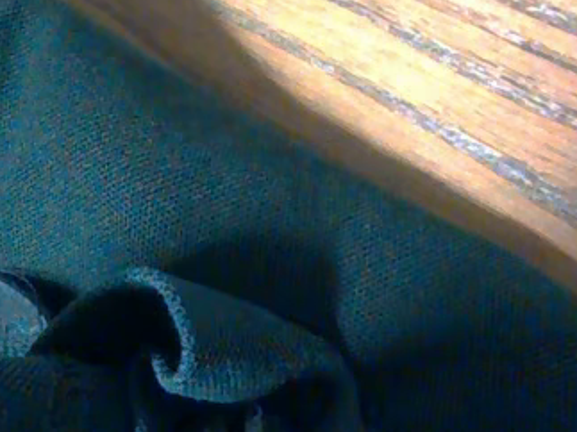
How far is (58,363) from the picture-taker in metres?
0.089

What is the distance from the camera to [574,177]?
0.329 feet

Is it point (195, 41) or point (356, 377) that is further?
point (195, 41)

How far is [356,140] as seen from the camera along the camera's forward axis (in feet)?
0.373

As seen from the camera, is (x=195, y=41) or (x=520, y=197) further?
(x=195, y=41)

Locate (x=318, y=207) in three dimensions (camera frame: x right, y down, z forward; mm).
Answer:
(5, -1, 106)

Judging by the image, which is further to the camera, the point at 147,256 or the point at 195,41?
the point at 195,41

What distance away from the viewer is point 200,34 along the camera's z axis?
0.420ft

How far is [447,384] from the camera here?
0.326 feet

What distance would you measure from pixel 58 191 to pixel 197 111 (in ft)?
0.101

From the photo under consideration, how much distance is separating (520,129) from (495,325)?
0.034m

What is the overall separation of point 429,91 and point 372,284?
0.037 m

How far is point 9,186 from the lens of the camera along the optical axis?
4.26 inches

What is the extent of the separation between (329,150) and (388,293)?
0.102 feet

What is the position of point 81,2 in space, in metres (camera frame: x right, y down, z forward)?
(-0.052, -0.053, 0.141)

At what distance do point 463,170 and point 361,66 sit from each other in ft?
0.092

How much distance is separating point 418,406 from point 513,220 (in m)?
0.036

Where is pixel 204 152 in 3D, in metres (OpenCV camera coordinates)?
(-0.016, -0.012, 0.107)

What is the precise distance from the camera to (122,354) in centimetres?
9.7

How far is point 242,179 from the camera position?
10.6cm

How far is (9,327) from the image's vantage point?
110 mm
